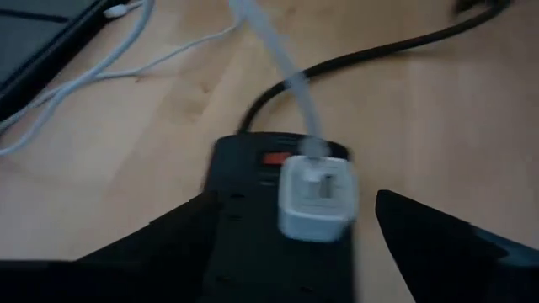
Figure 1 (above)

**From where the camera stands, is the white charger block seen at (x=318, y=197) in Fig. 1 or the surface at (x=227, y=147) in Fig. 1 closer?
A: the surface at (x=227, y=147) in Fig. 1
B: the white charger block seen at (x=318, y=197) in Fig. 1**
B

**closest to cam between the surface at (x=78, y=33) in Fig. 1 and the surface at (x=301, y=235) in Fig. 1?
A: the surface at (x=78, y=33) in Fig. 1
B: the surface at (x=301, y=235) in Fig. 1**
B

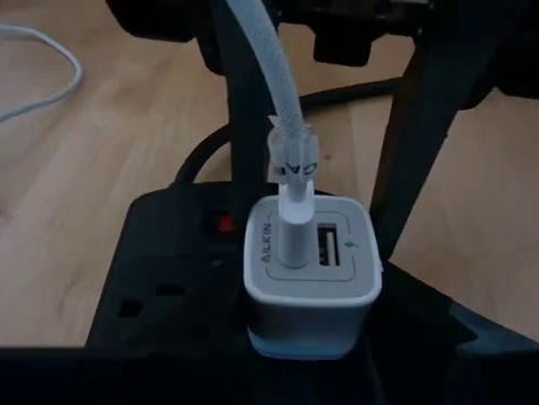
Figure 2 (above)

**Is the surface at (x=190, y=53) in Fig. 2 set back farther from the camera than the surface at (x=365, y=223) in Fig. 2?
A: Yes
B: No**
A

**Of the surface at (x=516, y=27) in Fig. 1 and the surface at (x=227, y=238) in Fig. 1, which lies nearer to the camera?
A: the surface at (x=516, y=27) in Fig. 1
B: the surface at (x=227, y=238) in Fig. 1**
B

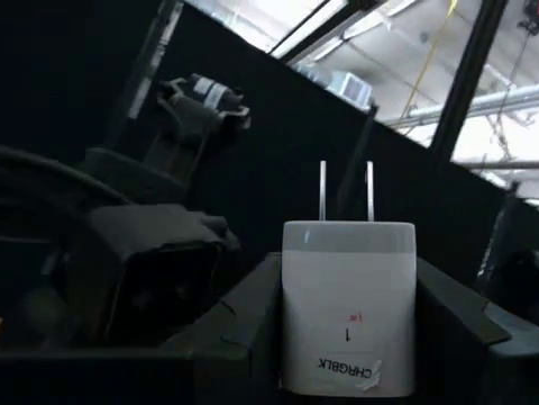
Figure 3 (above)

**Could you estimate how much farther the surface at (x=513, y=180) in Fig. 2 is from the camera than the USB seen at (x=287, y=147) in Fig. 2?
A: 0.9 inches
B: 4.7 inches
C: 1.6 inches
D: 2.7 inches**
B

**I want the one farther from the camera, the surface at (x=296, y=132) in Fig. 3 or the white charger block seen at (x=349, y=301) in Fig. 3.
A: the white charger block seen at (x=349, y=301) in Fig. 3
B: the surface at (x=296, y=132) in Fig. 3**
B

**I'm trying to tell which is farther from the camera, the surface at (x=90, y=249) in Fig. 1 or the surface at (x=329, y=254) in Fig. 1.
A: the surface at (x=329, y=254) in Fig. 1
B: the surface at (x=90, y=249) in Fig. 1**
B

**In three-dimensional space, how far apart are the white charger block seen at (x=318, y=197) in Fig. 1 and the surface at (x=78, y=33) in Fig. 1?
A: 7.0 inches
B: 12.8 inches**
B

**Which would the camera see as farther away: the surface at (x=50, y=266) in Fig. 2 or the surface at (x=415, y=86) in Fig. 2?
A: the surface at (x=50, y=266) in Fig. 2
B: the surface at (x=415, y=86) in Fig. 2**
A

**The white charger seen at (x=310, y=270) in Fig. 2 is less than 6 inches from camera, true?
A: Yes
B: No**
A

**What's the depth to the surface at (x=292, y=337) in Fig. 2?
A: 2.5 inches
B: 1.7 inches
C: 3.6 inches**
C

